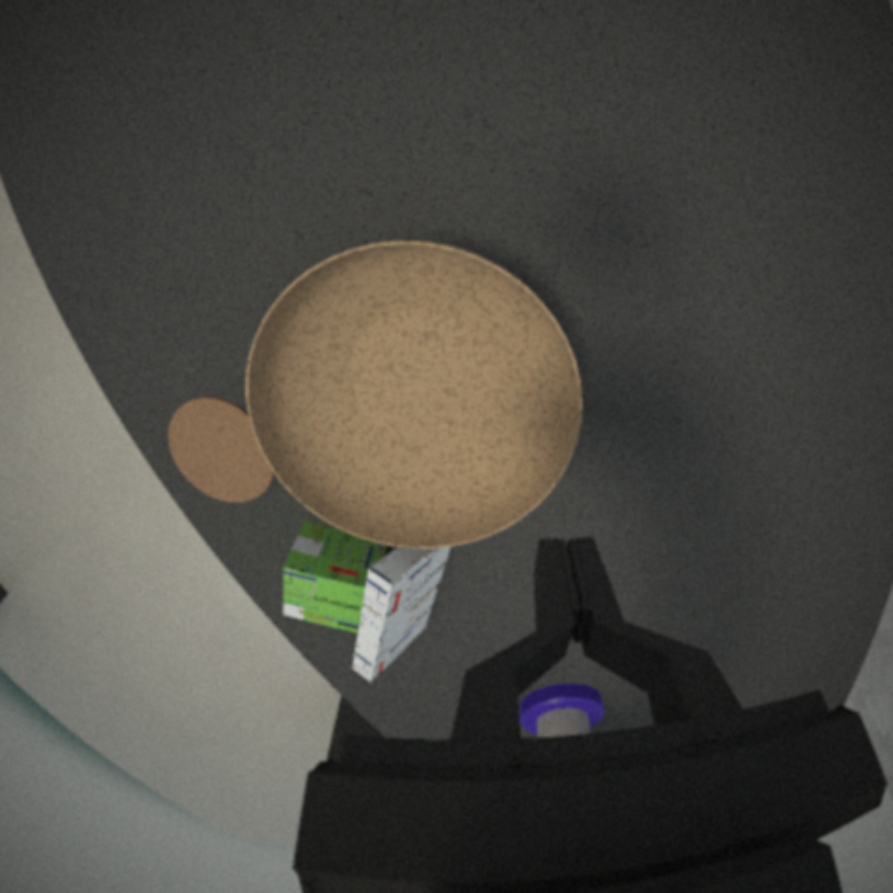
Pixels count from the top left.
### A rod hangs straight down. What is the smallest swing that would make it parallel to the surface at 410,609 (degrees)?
Roughly 30 degrees.

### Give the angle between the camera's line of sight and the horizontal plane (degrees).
Roughly 59 degrees.

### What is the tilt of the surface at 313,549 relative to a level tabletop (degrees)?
Roughly 90 degrees.

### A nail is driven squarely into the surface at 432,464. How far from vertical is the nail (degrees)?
Roughly 28 degrees.

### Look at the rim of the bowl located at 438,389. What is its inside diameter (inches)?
Roughly 6.8 inches.

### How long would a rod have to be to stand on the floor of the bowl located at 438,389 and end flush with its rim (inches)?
Roughly 2.1 inches.

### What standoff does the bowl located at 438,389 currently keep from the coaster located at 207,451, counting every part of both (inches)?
Roughly 1.6 inches.

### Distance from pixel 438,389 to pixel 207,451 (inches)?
Roughly 6.9 inches.

